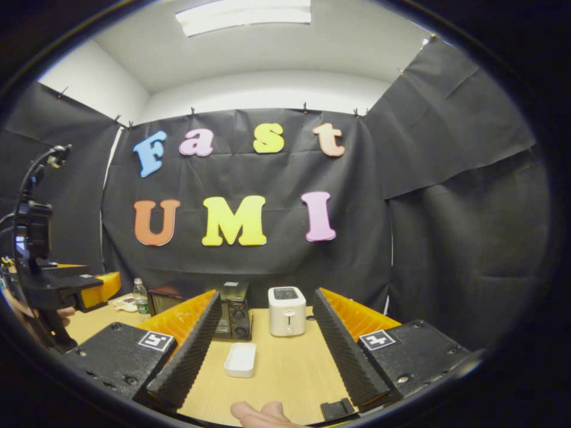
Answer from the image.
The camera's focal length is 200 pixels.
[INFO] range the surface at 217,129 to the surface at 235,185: 49.0 centimetres
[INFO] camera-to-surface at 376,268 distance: 96.8 centimetres
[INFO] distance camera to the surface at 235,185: 102.2 centimetres
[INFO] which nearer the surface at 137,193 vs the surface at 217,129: The surface at 137,193
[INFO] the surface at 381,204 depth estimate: 104.8 centimetres
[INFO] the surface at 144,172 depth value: 91.1 centimetres
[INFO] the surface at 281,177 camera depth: 105.4 centimetres
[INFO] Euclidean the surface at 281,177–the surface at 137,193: 88.0 centimetres
